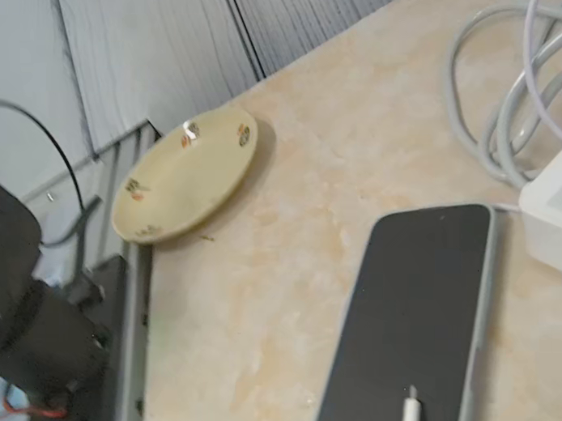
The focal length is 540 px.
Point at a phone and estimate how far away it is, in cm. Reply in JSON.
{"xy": [415, 316], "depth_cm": 26.8}
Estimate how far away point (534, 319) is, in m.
0.250
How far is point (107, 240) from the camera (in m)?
0.461
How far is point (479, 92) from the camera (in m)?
0.361
